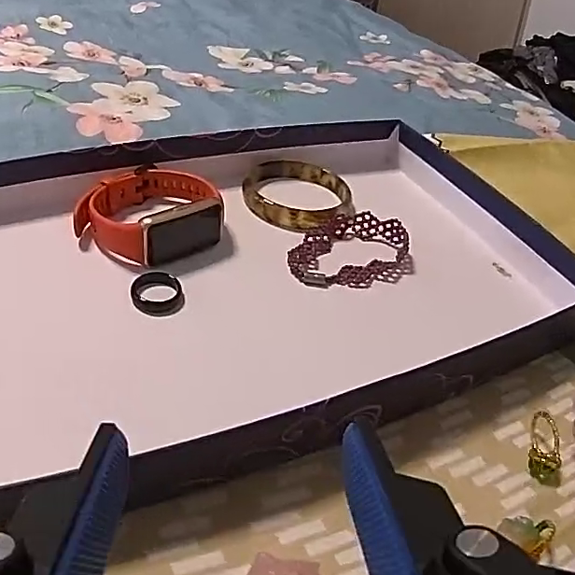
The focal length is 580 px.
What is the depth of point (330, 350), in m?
0.237
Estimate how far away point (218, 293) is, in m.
0.258
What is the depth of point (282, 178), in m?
0.346
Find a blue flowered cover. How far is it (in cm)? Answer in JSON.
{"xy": [75, 26], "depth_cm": 83.8}
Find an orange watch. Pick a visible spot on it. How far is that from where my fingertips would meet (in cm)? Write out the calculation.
Where the fingertips would meet: at (233, 438), depth ~ 13.1 cm
Orange watch: at (189, 229), depth ~ 26.7 cm
Ahead = object depth - fingertip depth = 26.7 - 13.1 = 13.6 cm
Right of the fingertips ~ -2.1 cm
Down from the fingertips ~ -6.3 cm
Straight-line distance = sqrt(ahead**2 + right**2 + down**2) = sqrt(13.6**2 + (-2.1)**2 + (-6.3)**2) = 15.1 cm
